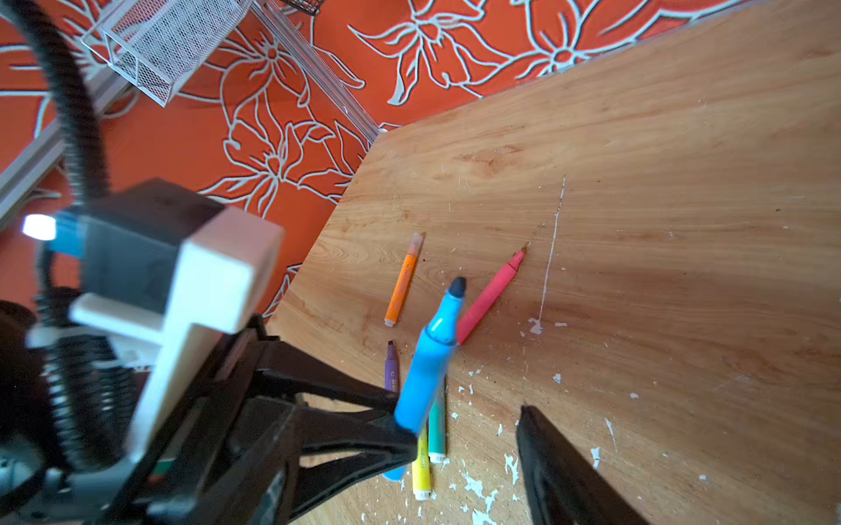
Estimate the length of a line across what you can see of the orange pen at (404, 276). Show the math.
Real size ≈ 13.7 cm
Edges: (388, 326), (419, 233)
Apparent size = √((419 - 388)² + (326 - 233)²) = 98 px
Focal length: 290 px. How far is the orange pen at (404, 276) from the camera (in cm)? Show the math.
Depth = focal length × real size / apparent size = 290 × 13.7 / 98 = 40.5 cm
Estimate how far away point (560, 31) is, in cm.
42.7
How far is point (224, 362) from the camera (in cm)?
14.1
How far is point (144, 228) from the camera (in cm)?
8.3
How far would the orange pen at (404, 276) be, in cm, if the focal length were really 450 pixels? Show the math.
Depth = focal length × real size / apparent size = 450 × 13.7 / 98 = 62.9 cm
